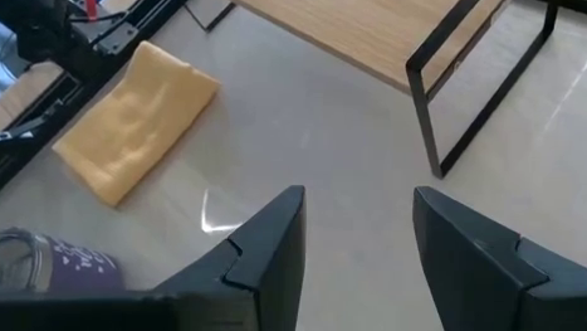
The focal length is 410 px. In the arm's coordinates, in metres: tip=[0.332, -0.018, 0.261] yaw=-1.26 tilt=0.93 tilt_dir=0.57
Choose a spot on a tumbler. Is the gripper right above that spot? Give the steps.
Tumbler: pixel (39, 264)
Spot straight below the gripper: (455, 315)
Gap right in the image ≈ -0.337 m
Gap up in the image ≈ 0.040 m
Image right, in the arm's axes = (cos(yaw), sin(yaw)) = (cos(-1.26), sin(-1.26)) = (0.306, -0.952)
Image up, in the arm's axes = (-sin(yaw), cos(yaw)) = (0.952, 0.306)
Move = gap right × image right + gap up × image up = -0.337 × (0.306, -0.952) + 0.040 × (0.952, 0.306) = (-0.065, 0.333) m
Target = tip + move = (0.332, -0.018) + (-0.065, 0.333) = (0.267, 0.315) m
Distance to move = √((-0.065)² + 0.333²) = 0.339 m
Lined up (within 0.02 m)? 0.339 ≥ 0.02, so no
